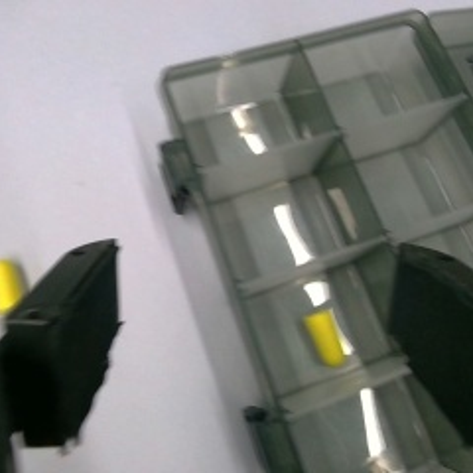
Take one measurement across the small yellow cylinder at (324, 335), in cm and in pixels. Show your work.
Real size: about 2.6 cm
Opposite edges: (315, 313), (337, 365)
Size in pixels = sqrt((337 - 315)^2 + (365 - 313)^2) = 56 px
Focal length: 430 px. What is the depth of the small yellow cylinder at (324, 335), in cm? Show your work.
Depth = focal length * real size / size in pixels = 430 * 2.6 / 56 = 20.0 cm
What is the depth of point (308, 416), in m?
0.188
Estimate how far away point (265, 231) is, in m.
0.210
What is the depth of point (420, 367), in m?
0.087
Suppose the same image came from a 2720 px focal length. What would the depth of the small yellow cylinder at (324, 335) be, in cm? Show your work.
Depth = focal length * real size / size in pixels = 2720 * 2.6 / 56 = 126.3 cm
